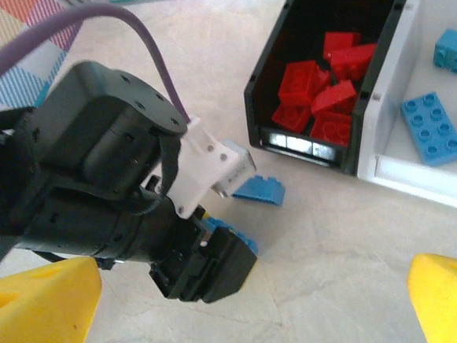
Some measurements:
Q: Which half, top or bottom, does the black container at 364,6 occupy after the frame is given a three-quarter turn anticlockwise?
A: bottom
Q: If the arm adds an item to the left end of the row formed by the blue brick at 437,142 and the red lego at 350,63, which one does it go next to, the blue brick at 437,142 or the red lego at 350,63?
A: the red lego
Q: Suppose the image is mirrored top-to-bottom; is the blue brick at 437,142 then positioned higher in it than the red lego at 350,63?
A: yes
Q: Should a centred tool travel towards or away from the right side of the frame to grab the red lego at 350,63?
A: towards
